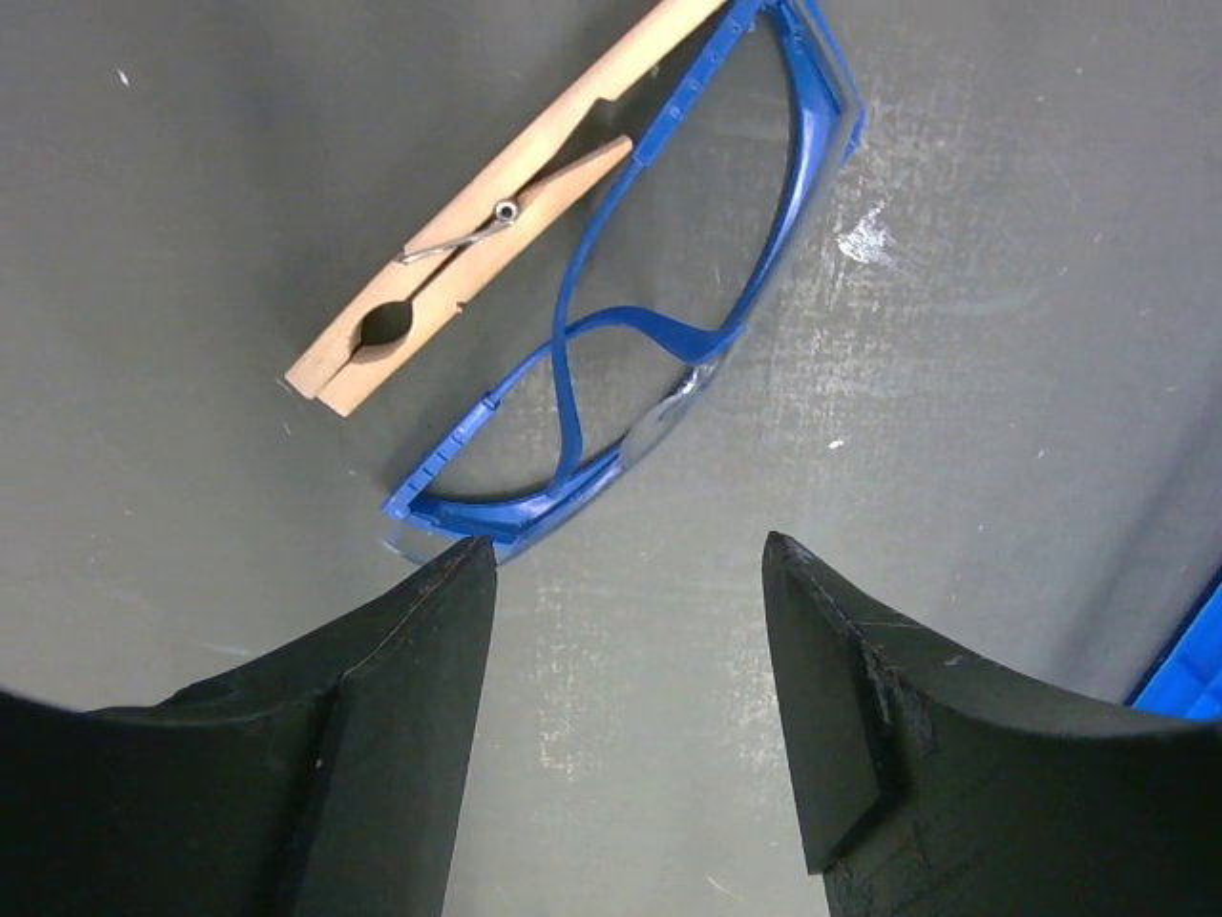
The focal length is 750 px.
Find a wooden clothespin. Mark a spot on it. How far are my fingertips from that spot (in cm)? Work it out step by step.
Where the fingertips would meet: pixel (625, 556), depth ≈ 14.9 cm
Wooden clothespin: pixel (499, 214), depth ≈ 15.2 cm
Forward = object depth - fingertip depth = 15.2 - 14.9 = 0.3 cm
Right of the fingertips ≈ -2.6 cm
Down from the fingertips ≈ -6.9 cm
Total distance = √(forward² + right² + down²) = √(0.3² + (-2.6)² + (-6.9)²) = 7.4 cm
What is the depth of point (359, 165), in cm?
15.7
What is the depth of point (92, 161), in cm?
15.1
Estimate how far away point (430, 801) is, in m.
0.103
